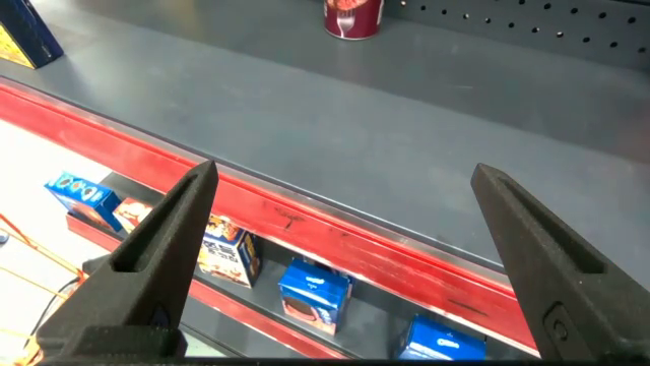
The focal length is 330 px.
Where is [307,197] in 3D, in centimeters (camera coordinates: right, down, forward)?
(-1.3, 1.0, 25.2)

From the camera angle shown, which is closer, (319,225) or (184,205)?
(184,205)

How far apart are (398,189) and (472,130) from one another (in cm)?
10.0

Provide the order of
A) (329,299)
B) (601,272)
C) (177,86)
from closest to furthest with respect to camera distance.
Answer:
(601,272), (177,86), (329,299)

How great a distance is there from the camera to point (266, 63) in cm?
35.4

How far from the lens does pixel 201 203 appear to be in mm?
106

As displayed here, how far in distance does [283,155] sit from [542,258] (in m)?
0.217

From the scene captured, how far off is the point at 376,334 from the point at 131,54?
527 millimetres

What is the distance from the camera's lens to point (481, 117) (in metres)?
0.304

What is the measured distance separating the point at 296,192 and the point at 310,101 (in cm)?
10.7

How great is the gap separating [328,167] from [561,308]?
0.664 feet

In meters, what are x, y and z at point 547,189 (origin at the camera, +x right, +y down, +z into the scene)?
(0.174, 0.004, 0.255)

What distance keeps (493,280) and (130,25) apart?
479mm

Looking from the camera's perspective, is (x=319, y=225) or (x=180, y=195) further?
(x=319, y=225)

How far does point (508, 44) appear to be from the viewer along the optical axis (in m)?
0.378

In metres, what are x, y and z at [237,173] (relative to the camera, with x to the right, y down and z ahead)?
(-0.071, -0.009, 0.269)

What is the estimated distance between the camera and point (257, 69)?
1.136 feet

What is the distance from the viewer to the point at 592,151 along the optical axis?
27.9cm

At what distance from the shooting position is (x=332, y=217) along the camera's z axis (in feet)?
0.827

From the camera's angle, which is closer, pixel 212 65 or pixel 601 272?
pixel 601 272

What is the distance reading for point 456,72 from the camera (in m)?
0.345

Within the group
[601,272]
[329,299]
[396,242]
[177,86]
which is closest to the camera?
[601,272]

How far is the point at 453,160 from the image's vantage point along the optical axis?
0.895ft
